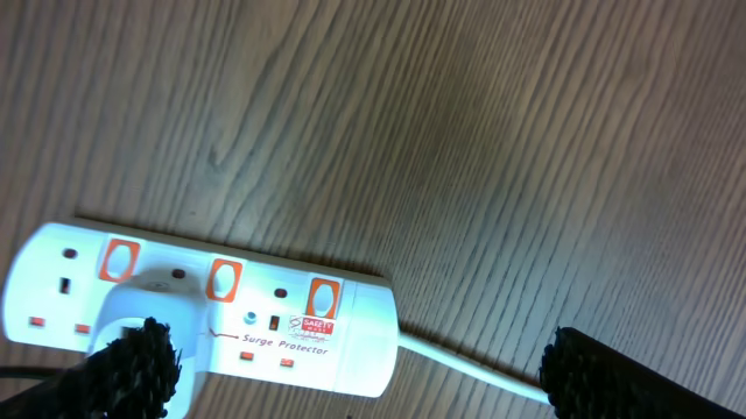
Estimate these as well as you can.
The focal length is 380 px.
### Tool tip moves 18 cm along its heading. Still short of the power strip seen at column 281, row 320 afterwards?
No

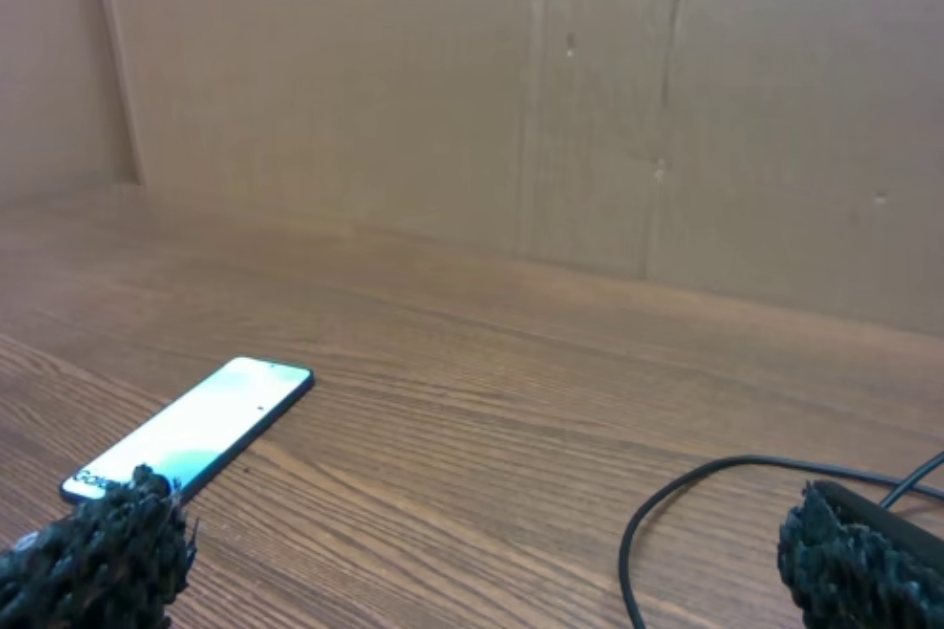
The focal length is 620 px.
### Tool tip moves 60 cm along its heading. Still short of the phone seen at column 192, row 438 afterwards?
No

